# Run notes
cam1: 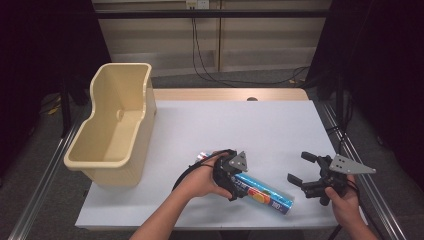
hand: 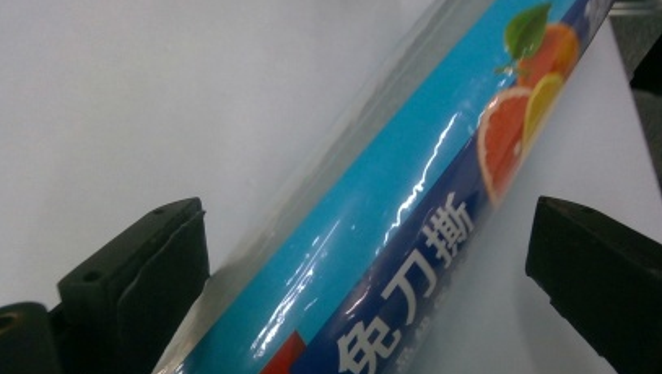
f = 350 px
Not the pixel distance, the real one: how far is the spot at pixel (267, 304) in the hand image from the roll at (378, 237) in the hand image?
Roughly 1.1 inches
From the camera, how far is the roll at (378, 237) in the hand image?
Roughly 3.2 inches
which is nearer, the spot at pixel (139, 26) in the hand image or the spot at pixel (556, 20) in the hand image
The spot at pixel (556, 20) in the hand image
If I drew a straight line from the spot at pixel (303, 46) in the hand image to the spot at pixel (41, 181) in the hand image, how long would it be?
Roughly 5.4 inches
